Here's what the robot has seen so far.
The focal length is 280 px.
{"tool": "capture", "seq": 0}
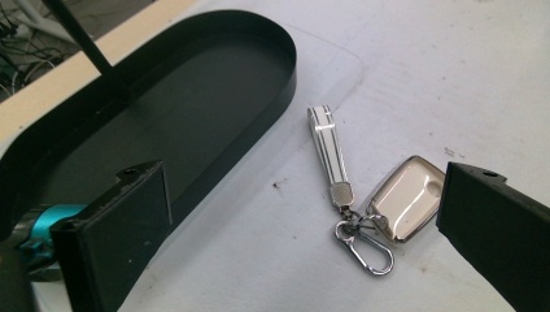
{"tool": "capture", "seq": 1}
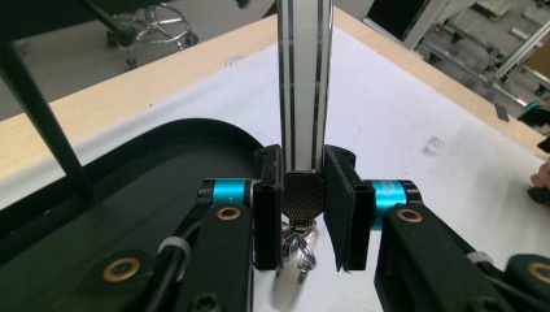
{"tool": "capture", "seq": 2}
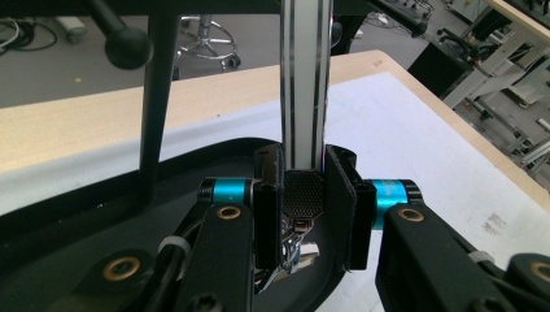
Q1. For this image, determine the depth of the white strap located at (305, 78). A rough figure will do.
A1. 8 cm.

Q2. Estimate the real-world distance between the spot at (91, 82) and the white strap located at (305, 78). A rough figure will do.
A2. 134 cm.

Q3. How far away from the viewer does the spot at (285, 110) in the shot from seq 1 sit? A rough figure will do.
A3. 8 cm.

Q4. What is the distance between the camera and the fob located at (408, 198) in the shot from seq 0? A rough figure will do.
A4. 20 cm.

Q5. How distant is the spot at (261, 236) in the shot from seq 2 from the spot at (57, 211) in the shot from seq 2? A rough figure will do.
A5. 18 cm.

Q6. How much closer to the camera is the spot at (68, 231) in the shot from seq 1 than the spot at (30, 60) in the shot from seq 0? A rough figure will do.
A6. 108 cm.

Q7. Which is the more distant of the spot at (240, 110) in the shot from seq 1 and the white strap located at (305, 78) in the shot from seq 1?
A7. The spot at (240, 110) in the shot from seq 1.

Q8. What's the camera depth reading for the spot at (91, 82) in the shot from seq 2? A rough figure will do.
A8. 115 cm.

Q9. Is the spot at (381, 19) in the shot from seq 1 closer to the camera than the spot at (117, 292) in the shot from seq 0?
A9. Nope.

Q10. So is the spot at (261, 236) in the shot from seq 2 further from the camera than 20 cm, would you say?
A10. Nope.

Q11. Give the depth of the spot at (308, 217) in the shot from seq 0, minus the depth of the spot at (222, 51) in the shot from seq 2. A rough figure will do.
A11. -128 cm.

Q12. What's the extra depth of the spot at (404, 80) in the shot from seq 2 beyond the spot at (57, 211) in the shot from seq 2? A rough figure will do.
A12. 42 cm.

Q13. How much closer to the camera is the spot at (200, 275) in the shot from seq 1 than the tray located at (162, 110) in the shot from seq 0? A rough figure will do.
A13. 23 cm.

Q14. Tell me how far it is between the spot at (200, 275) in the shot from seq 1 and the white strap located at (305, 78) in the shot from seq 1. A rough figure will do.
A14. 6 cm.

